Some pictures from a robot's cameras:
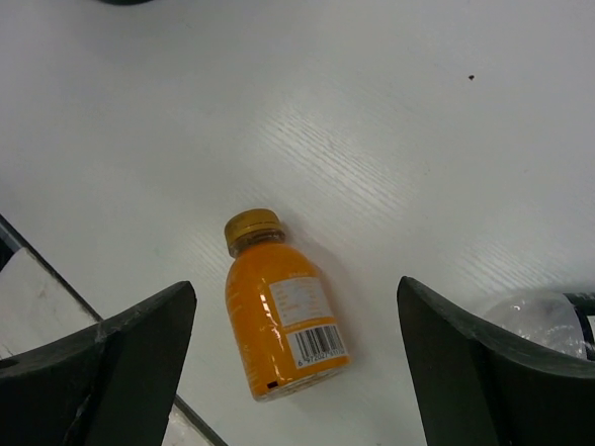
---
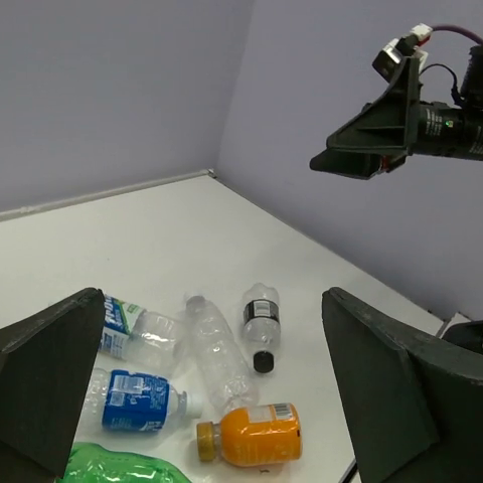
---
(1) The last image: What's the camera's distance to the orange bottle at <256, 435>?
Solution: 0.440 meters
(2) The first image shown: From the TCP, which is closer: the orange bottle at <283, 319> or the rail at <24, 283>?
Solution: the orange bottle
